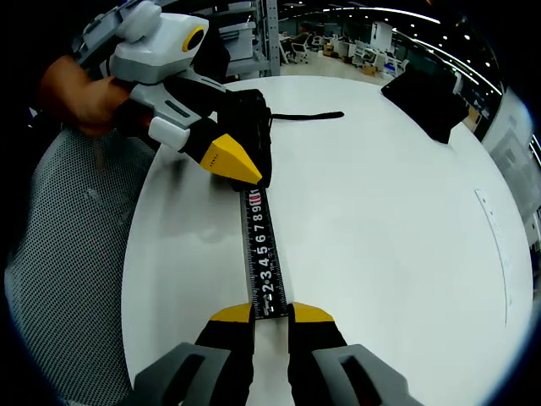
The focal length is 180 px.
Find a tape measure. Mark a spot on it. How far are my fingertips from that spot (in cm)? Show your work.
Where the fingertips would meet: pixel (277, 296), depth ≈ 12.5 cm
Tape measure: pixel (269, 302), depth ≈ 10.5 cm
Forward = object depth − fingertip depth = 10.5 − 12.5 = -2.0 cm
Right of the fingertips ≈ -0.6 cm
Down from the fingertips ≈ -0.5 cm
Straight-line distance = √(forward² + right² + down²) = √((-2.0)² + (-0.6)² + (-0.5)²) = 2.1 cm
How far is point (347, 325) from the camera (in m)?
0.113
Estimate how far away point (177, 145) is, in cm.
11.9
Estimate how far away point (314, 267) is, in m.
0.139
